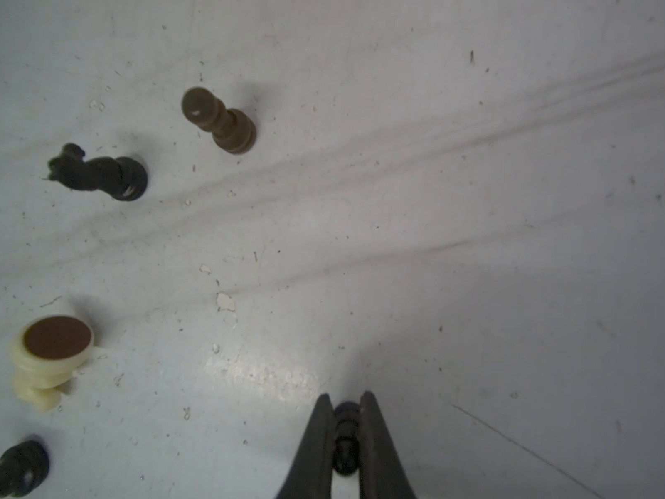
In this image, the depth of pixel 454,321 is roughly 9.9 centimeters.
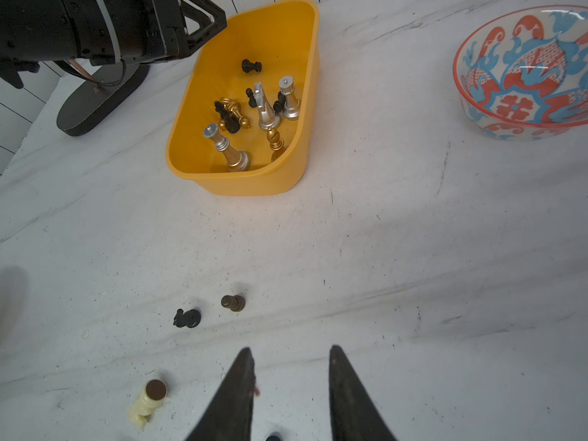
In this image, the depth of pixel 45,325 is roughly 32.7 centimeters.
